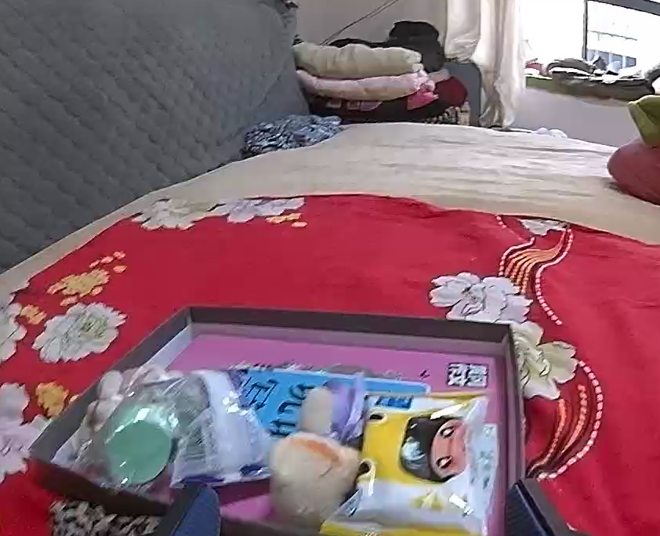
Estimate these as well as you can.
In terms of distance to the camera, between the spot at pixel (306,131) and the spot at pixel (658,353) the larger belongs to the spot at pixel (306,131).
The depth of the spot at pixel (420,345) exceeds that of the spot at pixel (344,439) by 15 cm.
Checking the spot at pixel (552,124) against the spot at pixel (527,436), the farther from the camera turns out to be the spot at pixel (552,124).
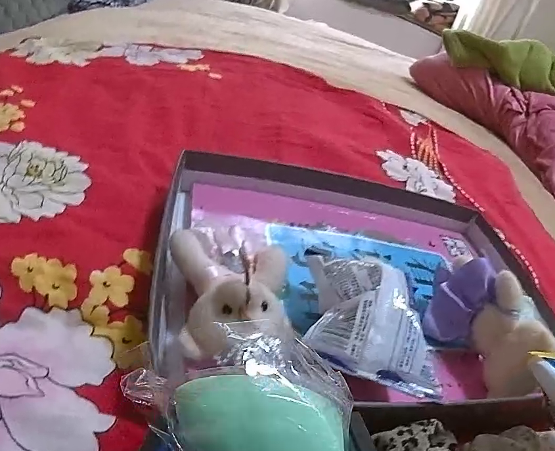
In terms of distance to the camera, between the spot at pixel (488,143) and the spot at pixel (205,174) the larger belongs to the spot at pixel (488,143).
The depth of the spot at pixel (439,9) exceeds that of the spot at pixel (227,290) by 236 cm.
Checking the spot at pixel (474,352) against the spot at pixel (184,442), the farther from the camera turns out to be the spot at pixel (474,352).
